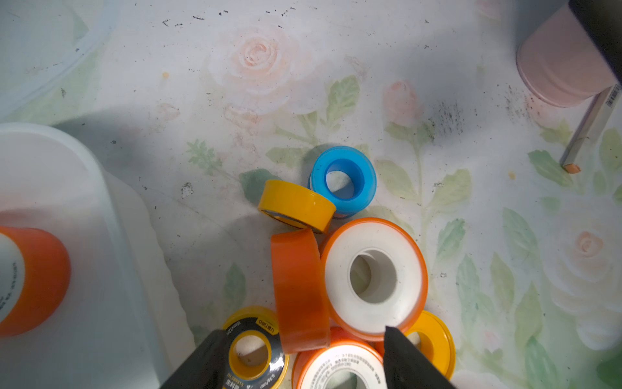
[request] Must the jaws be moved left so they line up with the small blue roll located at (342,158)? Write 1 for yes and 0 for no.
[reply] 0
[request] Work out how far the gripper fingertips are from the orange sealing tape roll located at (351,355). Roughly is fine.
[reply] I estimate 8 centimeters.
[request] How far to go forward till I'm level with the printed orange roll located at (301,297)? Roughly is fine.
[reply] 3 centimeters along the approach axis.
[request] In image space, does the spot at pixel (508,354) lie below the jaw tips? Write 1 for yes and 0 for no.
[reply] 1.
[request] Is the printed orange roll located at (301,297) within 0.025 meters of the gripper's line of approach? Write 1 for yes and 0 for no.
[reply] 1
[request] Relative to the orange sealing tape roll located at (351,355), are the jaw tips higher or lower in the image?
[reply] In the image, the jaw tips appear higher than the orange sealing tape roll located at (351,355).
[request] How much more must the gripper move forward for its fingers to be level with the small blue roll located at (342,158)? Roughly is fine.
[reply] 11 centimeters along the approach axis.
